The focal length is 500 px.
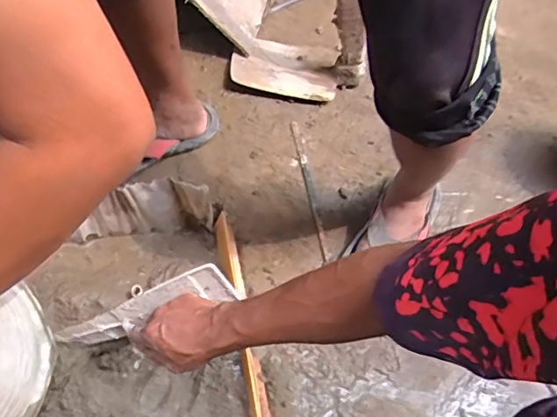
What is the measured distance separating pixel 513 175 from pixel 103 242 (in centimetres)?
78.1

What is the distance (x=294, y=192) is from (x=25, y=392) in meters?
0.539

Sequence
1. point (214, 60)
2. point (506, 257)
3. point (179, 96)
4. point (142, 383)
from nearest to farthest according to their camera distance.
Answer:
point (506, 257), point (142, 383), point (179, 96), point (214, 60)

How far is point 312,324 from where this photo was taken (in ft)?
1.536

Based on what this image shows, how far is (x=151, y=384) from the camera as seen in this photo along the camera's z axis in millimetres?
715

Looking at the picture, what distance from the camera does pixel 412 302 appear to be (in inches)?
13.27

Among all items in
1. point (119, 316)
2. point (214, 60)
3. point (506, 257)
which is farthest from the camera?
point (214, 60)

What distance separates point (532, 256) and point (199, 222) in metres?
0.668

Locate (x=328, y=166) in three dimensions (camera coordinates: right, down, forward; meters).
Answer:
(0.092, -0.082, 0.957)

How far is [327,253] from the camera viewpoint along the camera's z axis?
0.858 metres

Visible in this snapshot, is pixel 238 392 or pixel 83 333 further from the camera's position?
pixel 238 392

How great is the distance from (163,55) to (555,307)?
646mm

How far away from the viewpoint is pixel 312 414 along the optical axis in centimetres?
72.0

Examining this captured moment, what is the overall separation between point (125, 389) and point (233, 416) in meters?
0.157

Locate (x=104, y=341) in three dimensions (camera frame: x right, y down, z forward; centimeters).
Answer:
(-23.6, 17.9, 66.0)

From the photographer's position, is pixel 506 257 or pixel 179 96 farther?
pixel 179 96

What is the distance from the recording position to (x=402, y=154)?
0.722 m

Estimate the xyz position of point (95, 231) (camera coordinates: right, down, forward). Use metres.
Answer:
(-0.308, 0.039, 0.812)

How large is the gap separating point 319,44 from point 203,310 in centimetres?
77.4

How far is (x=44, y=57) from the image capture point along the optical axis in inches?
11.03

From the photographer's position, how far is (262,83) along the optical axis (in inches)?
41.01

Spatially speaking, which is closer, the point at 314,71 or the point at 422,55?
the point at 422,55

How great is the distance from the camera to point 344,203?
918 millimetres
